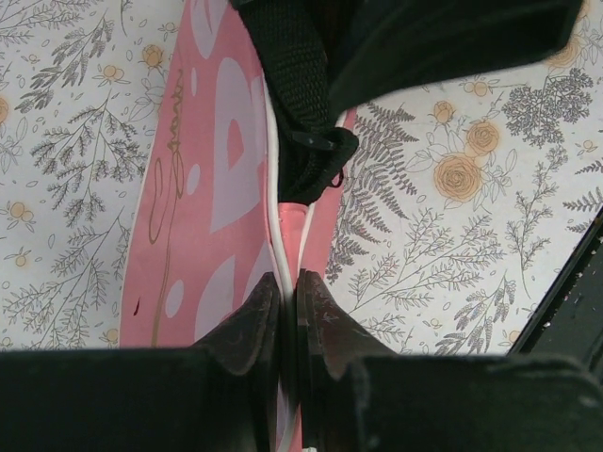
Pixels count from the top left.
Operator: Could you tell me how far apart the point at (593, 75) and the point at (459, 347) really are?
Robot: 0.260 metres
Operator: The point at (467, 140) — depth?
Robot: 0.341 metres
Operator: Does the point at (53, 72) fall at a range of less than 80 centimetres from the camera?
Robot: Yep
